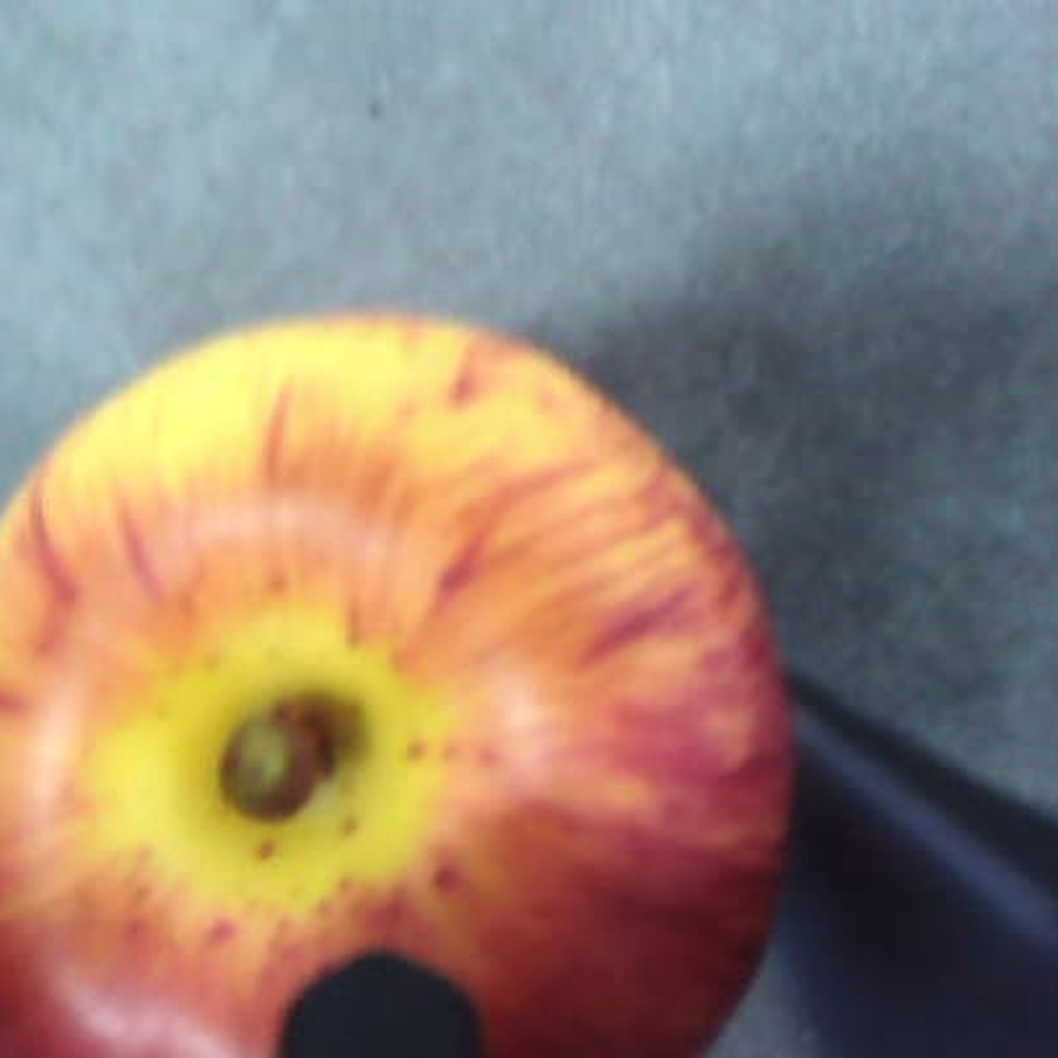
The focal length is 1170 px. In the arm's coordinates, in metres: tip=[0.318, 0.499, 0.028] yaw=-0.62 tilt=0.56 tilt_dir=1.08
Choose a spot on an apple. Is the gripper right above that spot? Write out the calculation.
Apple: pixel (353, 644)
Spot straight below the gripper: (364, 657)
Gap right in the image ≈ 0.004 m
Gap up in the image ≈ 0.002 m
Image right, in the arm's axes = (cos(yaw), sin(yaw)) = (cos(-0.62), sin(-0.62)) = (0.814, -0.581)
Image up, in the arm's axes = (-sin(yaw), cos(yaw)) = (0.581, 0.814)
Move = gap right * image right + gap up * image up = 0.004 * (0.814, -0.581) + 0.002 * (0.581, 0.814) = (0.004, -0.001) m
New position = tip + move = (0.318, 0.499) + (0.004, -0.001) = (0.322, 0.498) m
Distance to move = sqrt(0.004^2 + (-0.001)^2) = 0.004 m
Lined up (within 0.02 m)? 0.004 < 0.02, so yes
